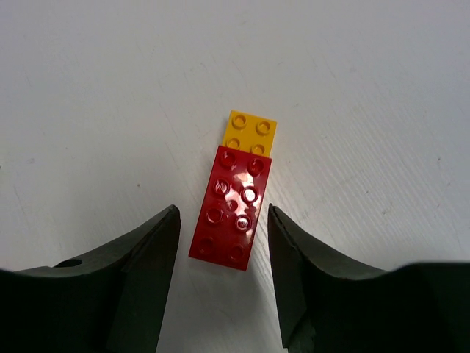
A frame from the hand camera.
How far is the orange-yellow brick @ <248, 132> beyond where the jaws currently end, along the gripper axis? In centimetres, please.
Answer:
6
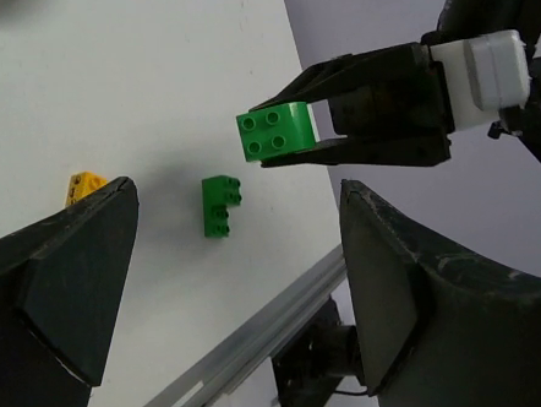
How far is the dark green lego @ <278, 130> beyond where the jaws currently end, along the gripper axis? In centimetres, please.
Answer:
12
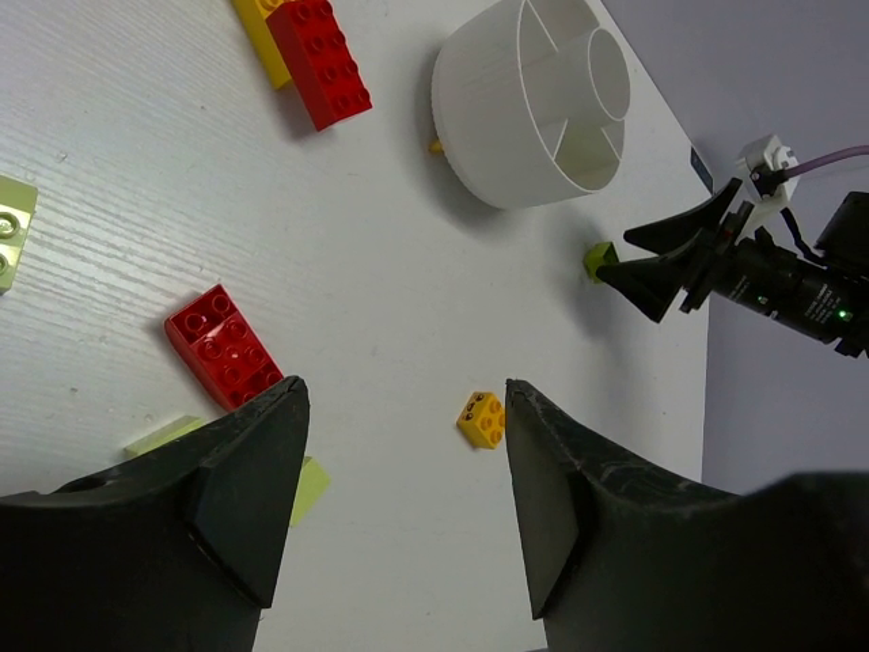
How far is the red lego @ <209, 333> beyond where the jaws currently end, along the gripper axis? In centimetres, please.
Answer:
8
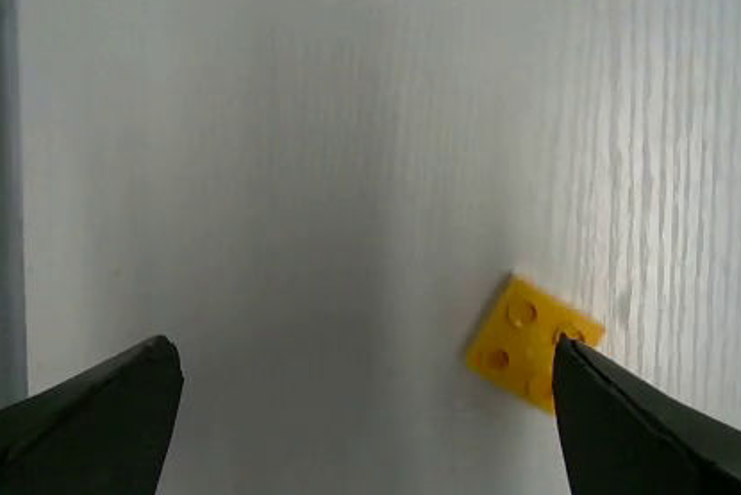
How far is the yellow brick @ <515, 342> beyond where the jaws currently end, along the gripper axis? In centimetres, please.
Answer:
4
